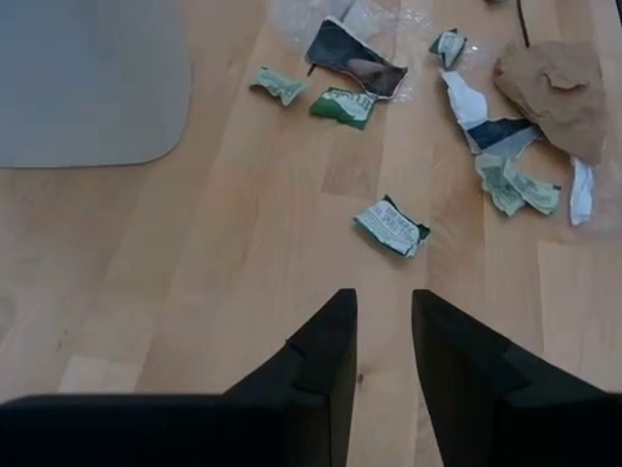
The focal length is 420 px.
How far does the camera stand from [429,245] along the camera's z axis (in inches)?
11.91

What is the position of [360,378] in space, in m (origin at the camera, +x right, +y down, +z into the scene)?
(0.032, 0.091, 0.260)

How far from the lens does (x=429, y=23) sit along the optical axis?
1.357 ft

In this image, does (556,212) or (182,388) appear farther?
(556,212)

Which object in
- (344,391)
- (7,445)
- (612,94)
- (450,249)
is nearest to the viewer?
(7,445)

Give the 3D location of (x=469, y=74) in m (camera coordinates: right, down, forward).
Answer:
(0.150, -0.150, 0.384)

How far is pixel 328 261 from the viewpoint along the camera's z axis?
0.969 ft

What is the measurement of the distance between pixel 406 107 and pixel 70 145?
0.26m

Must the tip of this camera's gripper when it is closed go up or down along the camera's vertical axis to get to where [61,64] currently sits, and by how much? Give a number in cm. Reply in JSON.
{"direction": "up", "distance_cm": 11.7}

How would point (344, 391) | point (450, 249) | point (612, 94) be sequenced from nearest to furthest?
point (344, 391) → point (450, 249) → point (612, 94)

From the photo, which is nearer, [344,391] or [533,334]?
[344,391]

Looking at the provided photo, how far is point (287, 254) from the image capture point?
0.974ft

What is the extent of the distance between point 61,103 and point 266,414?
296 mm

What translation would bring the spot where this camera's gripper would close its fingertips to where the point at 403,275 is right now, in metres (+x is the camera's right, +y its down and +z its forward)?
(0.045, 0.010, 0.183)

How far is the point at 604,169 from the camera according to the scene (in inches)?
13.33

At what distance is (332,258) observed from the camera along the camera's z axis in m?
0.30

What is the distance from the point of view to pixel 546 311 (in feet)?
0.92

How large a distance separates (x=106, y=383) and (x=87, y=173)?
0.504ft

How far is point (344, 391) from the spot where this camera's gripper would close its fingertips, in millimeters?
38

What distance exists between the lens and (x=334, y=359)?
6.9 centimetres

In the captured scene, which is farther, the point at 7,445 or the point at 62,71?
the point at 62,71

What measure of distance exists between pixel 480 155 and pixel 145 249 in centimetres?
26.8

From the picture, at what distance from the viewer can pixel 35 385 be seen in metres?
0.26

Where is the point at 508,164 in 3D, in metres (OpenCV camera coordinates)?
(0.161, -0.057, 0.329)

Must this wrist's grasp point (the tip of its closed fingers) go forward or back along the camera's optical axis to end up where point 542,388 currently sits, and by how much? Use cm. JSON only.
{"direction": "back", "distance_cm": 5.1}

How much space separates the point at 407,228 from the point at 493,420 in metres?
0.25

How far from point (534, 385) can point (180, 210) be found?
28.4cm
